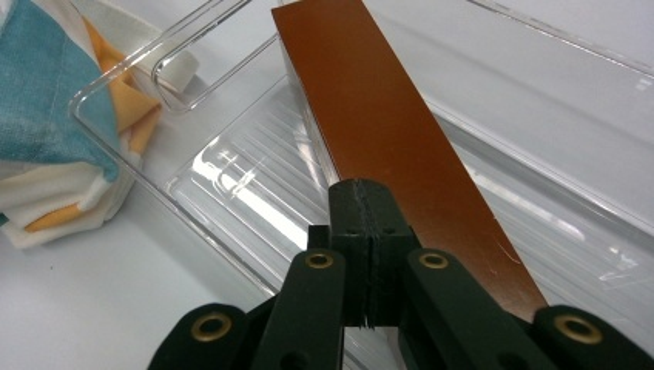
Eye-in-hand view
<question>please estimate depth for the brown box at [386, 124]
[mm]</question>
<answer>125 millimetres.</answer>
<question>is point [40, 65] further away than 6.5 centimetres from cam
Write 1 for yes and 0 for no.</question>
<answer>1</answer>
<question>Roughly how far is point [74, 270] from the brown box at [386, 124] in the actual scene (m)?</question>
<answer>0.178 metres.</answer>
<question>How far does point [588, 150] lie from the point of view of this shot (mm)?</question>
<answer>198 millimetres.</answer>
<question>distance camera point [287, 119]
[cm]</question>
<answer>21.6 centimetres.</answer>
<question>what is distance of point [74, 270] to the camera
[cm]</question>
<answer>17.6 centimetres.</answer>
